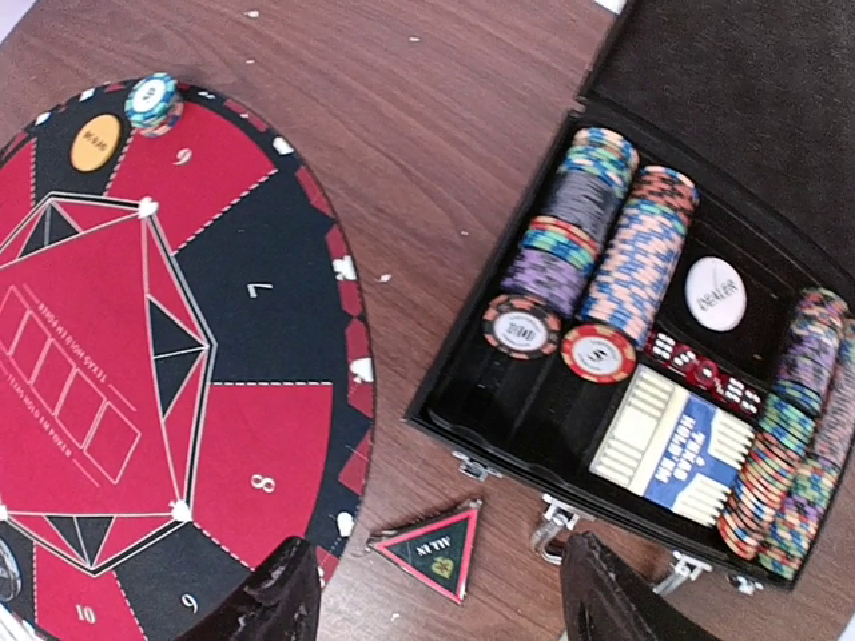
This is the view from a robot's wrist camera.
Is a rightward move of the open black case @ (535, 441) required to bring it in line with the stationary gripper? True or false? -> false
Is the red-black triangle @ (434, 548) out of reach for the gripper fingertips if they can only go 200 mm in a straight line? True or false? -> false
